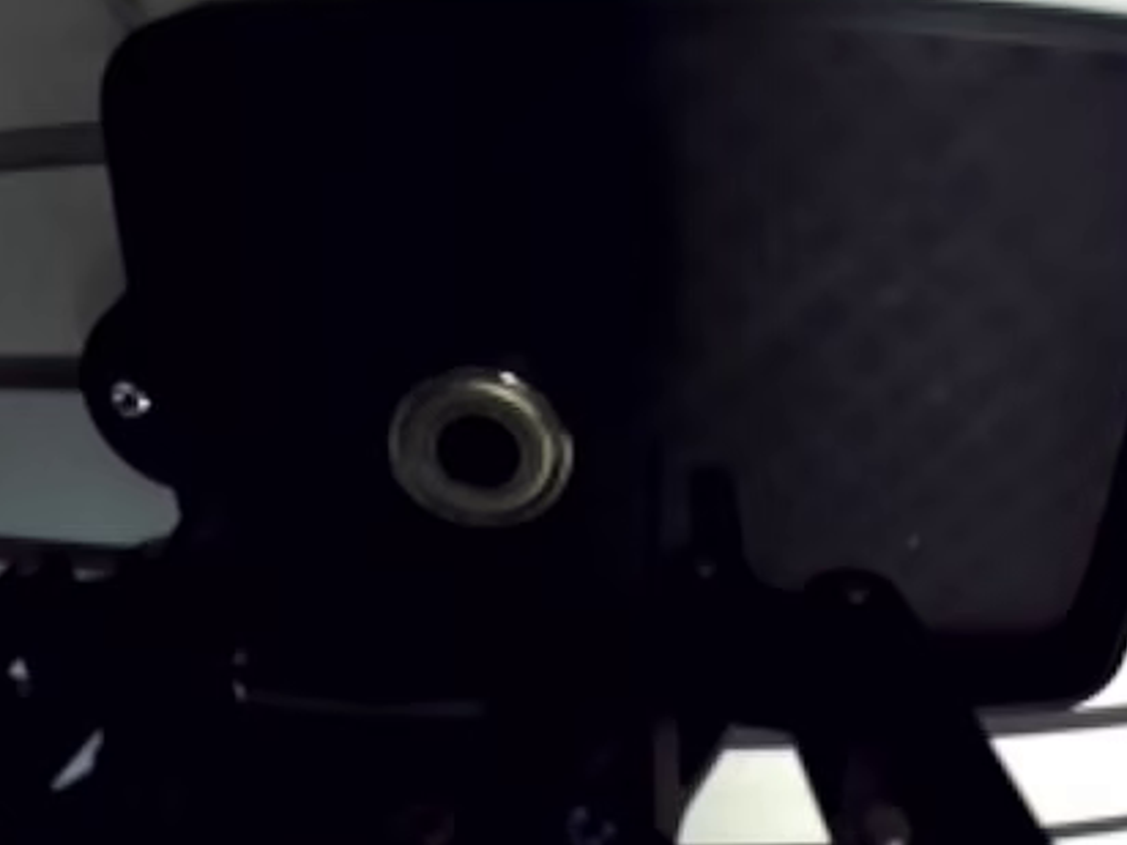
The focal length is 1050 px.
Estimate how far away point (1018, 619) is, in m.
0.224
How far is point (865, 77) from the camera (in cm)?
17.1
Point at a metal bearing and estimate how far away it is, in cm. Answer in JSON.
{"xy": [477, 441], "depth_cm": 19.5}
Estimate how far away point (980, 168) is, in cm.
17.7
